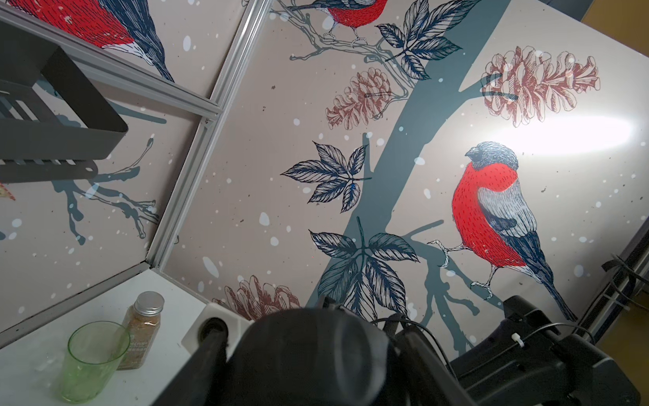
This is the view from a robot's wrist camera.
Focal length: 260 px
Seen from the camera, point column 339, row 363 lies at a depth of 72 mm.
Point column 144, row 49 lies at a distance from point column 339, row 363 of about 556 mm.
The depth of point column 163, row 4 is 424 mm.
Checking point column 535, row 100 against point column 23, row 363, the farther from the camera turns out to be point column 535, row 100.
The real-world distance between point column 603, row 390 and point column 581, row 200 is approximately 542 mm.
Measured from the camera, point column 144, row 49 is 431 mm away.
